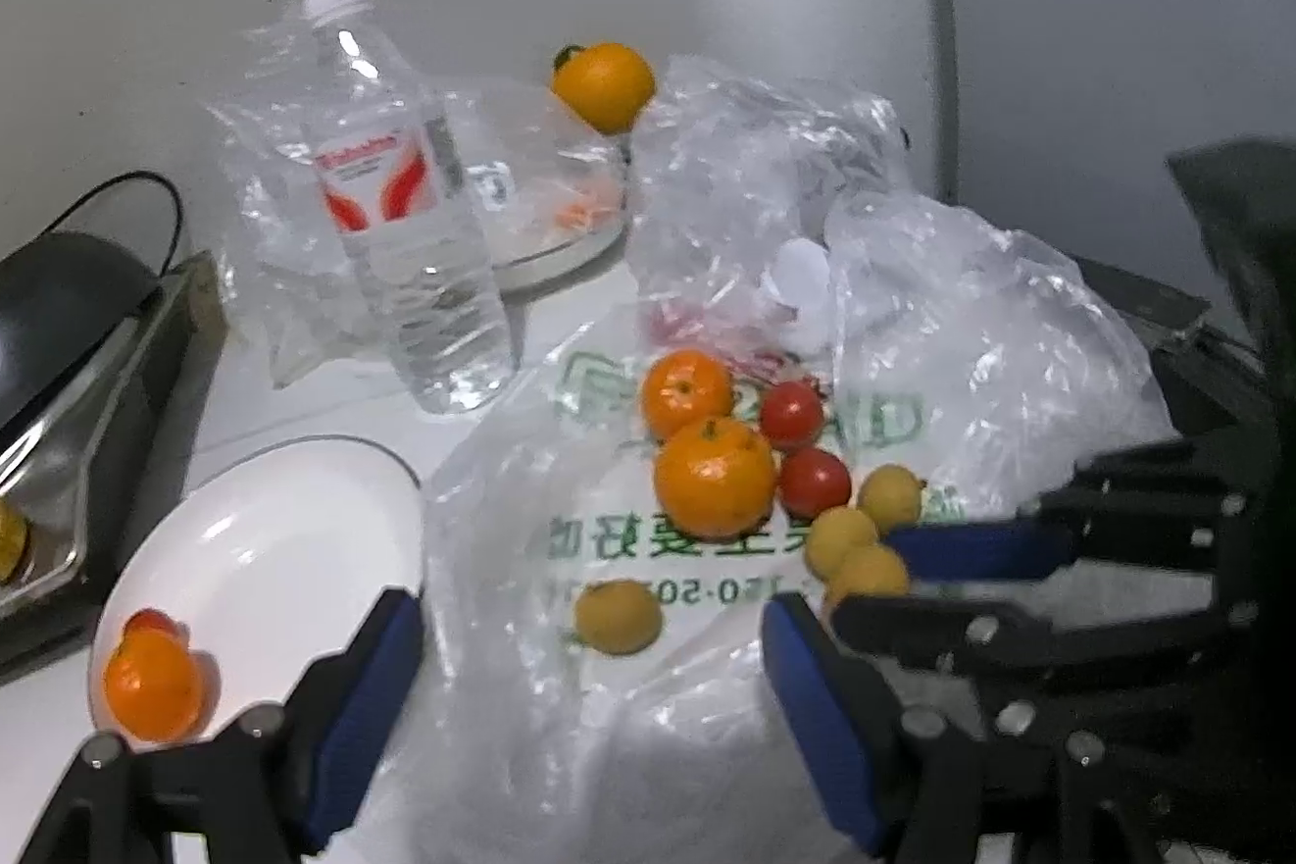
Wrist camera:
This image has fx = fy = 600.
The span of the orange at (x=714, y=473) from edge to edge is 4 centimetres.
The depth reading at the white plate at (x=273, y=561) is 25 centimetres.
